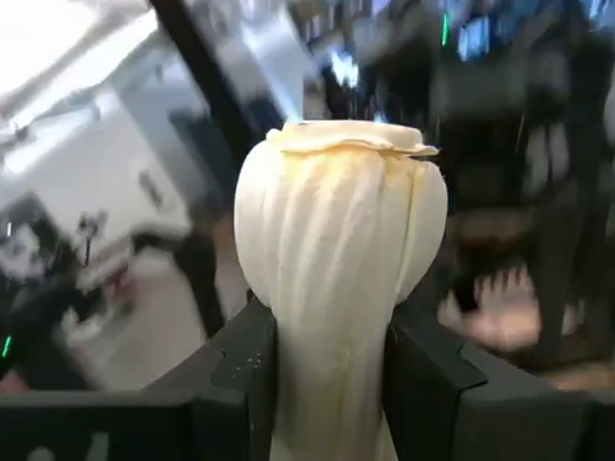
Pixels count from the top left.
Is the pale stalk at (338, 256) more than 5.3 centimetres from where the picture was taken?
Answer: yes
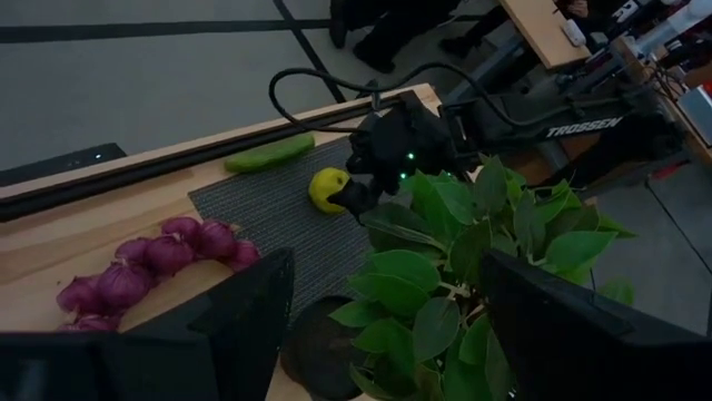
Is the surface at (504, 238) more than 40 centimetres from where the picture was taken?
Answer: no
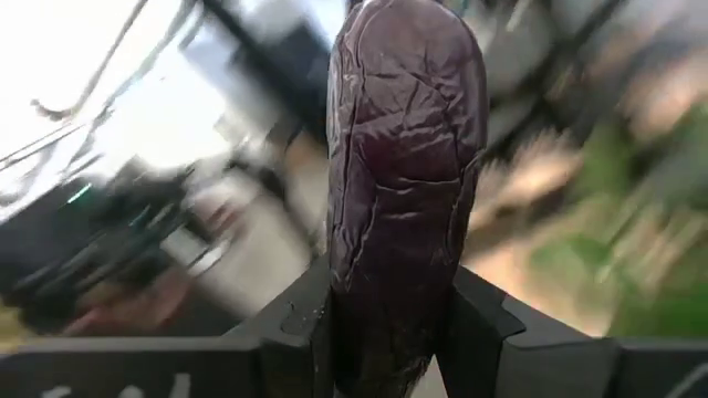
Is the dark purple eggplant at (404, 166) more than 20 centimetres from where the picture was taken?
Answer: no
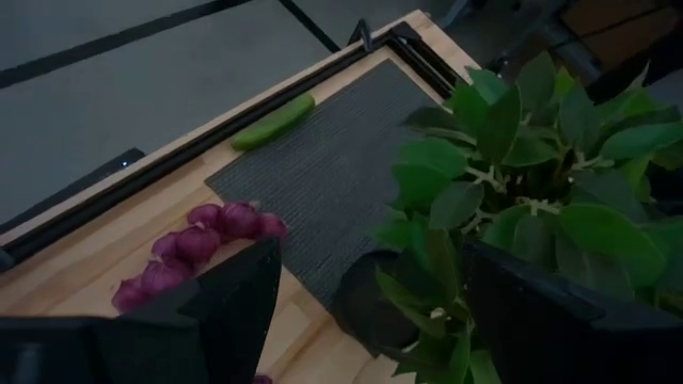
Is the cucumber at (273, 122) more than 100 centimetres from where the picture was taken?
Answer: no
